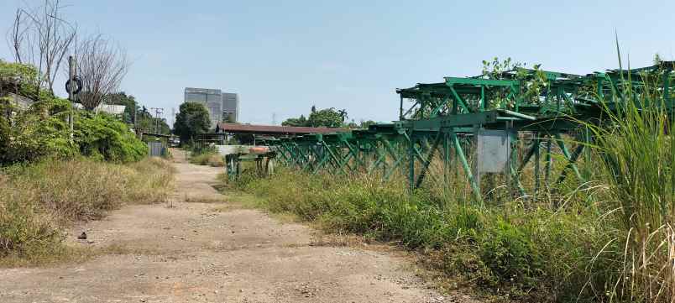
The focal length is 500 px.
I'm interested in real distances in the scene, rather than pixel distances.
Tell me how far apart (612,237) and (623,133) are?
2.26 ft

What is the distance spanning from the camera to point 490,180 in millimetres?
6480

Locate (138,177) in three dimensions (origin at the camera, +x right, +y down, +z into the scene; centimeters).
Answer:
(-561, 74, 1400)

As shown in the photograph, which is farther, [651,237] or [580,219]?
[580,219]

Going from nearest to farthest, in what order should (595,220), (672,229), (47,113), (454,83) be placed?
1. (672,229)
2. (595,220)
3. (454,83)
4. (47,113)

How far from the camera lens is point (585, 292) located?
3428 millimetres

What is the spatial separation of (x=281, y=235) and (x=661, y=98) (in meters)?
5.22

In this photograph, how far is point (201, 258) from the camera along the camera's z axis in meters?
5.64

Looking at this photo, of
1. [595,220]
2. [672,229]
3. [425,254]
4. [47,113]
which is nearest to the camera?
[672,229]

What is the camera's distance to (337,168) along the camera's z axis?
1345cm

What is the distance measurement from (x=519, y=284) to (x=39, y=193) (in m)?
7.22

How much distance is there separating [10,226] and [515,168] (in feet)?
19.3

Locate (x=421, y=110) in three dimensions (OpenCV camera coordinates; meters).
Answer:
(1.84, -0.90, 10.80)

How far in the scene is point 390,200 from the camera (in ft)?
22.9

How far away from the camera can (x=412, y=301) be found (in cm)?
408

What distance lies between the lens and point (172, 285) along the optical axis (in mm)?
4512

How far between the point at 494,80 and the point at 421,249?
4200mm

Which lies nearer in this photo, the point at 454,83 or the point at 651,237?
the point at 651,237

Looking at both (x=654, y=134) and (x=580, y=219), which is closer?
(x=654, y=134)

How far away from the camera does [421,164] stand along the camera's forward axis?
27.3 ft

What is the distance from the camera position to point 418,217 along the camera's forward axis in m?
6.20

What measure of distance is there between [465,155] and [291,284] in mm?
4021

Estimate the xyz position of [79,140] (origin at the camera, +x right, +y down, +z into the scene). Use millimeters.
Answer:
(-7592, -321, 14578)
